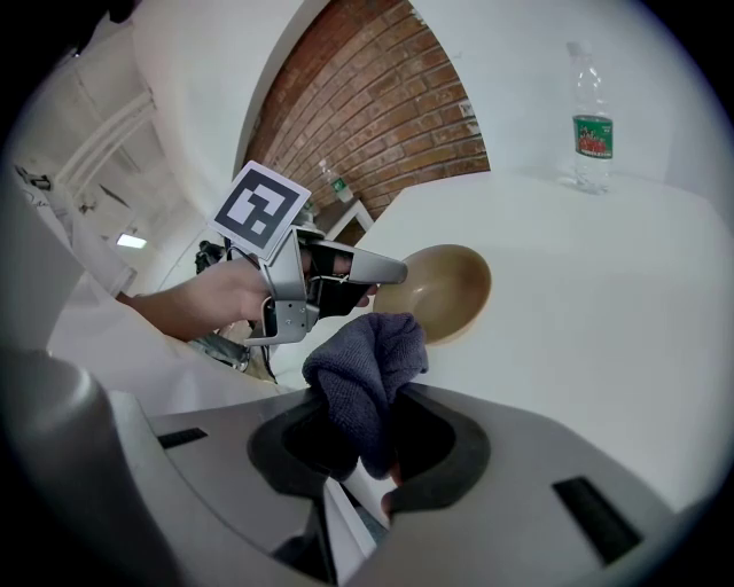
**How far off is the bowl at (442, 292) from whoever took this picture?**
About 17.5 cm

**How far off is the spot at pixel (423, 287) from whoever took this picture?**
About 18.9 cm

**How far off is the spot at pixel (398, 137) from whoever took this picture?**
About 46.0 cm

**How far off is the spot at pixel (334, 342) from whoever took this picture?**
About 9.6 cm

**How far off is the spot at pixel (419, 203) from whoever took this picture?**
About 36.3 cm

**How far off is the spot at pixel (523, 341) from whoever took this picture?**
About 12.3 cm

